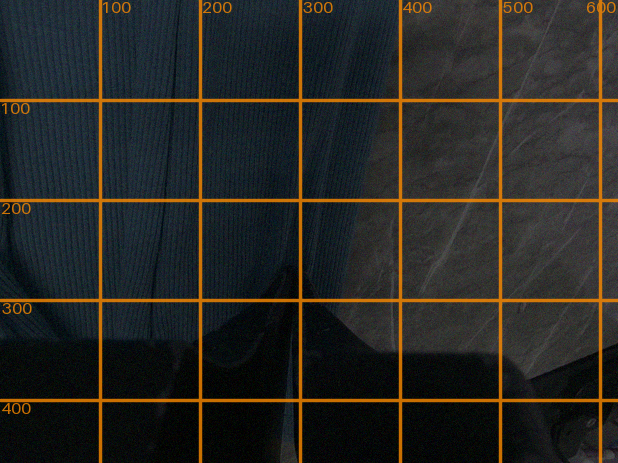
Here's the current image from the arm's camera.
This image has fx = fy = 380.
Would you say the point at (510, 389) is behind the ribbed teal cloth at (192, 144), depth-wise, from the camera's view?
No
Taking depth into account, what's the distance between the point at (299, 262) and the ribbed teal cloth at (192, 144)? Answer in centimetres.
6.0
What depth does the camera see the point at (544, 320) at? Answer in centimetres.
24.1
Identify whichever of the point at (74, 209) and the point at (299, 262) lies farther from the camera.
point at (299, 262)
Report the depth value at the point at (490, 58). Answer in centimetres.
14.7
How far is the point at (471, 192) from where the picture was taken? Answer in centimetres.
17.2
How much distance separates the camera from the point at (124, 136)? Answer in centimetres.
11.4
